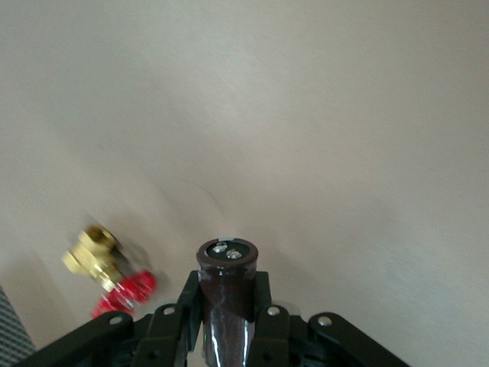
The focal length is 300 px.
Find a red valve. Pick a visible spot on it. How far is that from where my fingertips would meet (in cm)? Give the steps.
Where the fingertips would meet: pixel (228, 298), depth ≈ 16.4 cm
Red valve: pixel (131, 292), depth ≈ 21.7 cm
Forward = object depth − fingertip depth = 21.7 − 16.4 = 5.3 cm
Right of the fingertips ≈ -7.4 cm
Down from the fingertips ≈ 1.6 cm
Straight-line distance = √(forward² + right² + down²) = √(5.3² + (-7.4)² + 1.6²) = 9.2 cm
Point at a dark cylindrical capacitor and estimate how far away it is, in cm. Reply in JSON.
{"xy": [226, 260], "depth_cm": 13.6}
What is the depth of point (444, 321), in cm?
23.2
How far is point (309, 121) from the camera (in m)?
0.225
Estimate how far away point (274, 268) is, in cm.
24.2
